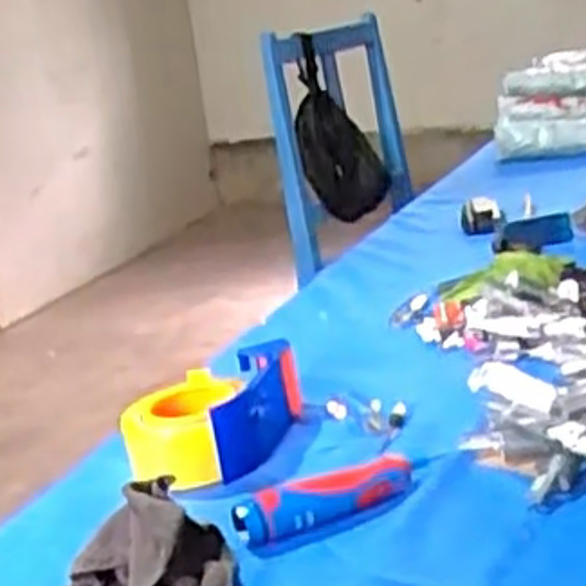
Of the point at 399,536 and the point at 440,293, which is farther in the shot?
the point at 440,293

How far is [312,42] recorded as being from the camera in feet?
6.571

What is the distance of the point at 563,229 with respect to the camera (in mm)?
1245

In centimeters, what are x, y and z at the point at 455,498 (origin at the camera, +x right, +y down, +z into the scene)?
(10.9, 13.8, 74.3)

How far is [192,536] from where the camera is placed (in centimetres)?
70.1

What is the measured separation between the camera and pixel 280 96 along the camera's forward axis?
85.94 inches

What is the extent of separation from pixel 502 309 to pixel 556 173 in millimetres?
779

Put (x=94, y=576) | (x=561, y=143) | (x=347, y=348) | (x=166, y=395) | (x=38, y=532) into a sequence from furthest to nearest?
(x=561, y=143)
(x=347, y=348)
(x=166, y=395)
(x=38, y=532)
(x=94, y=576)

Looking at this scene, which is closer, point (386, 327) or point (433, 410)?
point (433, 410)

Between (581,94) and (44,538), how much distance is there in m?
1.316

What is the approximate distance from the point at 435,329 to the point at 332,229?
1.138m

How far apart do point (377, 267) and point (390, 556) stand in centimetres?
65.2

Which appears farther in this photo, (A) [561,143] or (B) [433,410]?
(A) [561,143]

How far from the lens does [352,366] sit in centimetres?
101.4

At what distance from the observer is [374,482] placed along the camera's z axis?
739mm

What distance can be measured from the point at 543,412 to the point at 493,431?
5.2cm

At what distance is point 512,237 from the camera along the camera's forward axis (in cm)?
127.5

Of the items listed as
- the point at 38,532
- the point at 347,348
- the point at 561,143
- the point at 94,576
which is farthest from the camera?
the point at 561,143

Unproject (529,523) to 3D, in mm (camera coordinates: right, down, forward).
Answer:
(150, 146, 702)

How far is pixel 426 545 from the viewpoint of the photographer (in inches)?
27.38

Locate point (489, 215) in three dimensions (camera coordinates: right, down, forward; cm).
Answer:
(24.5, -9.7, 136.4)

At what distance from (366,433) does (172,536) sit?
0.216m

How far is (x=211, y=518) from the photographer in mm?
739
